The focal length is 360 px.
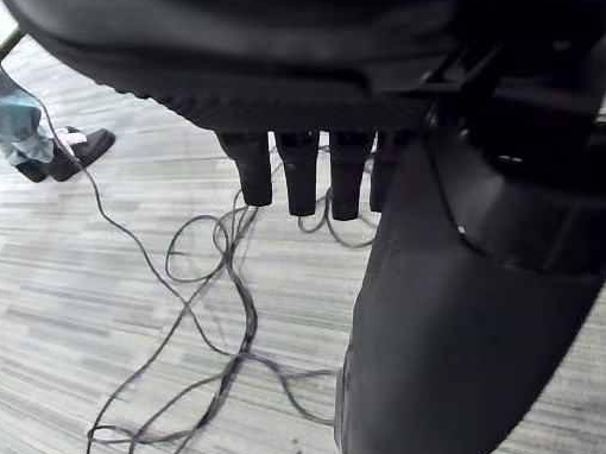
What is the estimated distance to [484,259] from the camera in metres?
0.049

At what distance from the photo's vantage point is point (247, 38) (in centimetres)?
5.1

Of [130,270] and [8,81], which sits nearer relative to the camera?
[130,270]

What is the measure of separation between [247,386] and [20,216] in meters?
1.180

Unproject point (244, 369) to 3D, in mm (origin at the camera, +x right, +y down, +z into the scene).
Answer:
(-111, 271, 697)

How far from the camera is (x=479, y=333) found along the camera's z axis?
0.055m

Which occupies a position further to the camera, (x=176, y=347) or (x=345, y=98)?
(x=176, y=347)

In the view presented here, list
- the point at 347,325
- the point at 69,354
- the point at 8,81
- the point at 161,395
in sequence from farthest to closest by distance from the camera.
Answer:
the point at 8,81 > the point at 69,354 > the point at 161,395 > the point at 347,325

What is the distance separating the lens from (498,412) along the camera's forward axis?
2.53 inches

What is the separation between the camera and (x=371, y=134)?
8.8 cm

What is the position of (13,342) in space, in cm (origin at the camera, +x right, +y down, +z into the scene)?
(-76.2, 30.8, 102.9)

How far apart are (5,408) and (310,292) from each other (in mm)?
804

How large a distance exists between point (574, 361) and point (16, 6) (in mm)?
633

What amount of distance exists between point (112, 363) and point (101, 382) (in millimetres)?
42

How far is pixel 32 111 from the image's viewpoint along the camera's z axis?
3.819ft

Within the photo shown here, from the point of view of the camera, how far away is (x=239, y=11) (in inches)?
1.88

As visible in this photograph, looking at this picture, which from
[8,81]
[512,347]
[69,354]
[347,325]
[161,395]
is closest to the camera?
[512,347]

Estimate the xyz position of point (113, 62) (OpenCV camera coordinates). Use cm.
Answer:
(-2.8, -2.4, 5.7)

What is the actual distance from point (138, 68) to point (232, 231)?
859 mm

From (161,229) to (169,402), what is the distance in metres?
0.459

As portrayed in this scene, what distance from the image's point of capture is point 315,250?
2.517ft

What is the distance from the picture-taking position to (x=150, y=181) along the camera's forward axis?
116.7 cm

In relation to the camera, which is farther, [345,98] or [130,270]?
[130,270]
